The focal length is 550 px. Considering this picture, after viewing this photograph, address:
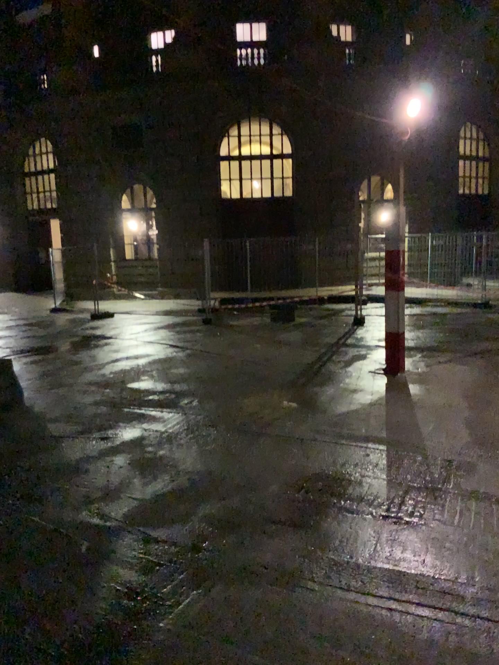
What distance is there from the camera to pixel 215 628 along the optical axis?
2152 mm

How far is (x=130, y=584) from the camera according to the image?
2.45 meters

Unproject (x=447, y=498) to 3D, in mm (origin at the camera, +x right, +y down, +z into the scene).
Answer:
(1171, 1024, 3270)

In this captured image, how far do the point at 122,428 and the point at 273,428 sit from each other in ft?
4.20

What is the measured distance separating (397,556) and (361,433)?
6.04 feet

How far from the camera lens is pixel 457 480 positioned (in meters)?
3.53

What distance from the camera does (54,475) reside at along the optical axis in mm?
3744

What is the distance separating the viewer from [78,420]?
4.94 meters

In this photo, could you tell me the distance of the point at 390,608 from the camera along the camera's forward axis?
2270 millimetres

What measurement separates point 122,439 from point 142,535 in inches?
64.4

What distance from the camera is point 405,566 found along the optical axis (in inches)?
101

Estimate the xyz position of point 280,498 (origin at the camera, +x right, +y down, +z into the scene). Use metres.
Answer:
(0.19, 1.04, 3.33)

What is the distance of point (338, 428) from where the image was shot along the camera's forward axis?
4613 millimetres

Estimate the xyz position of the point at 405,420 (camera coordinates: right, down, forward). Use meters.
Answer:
(1.35, 0.82, 4.77)

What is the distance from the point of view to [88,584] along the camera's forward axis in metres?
2.46

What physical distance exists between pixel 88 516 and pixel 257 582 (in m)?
1.14

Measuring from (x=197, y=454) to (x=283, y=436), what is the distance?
0.75m
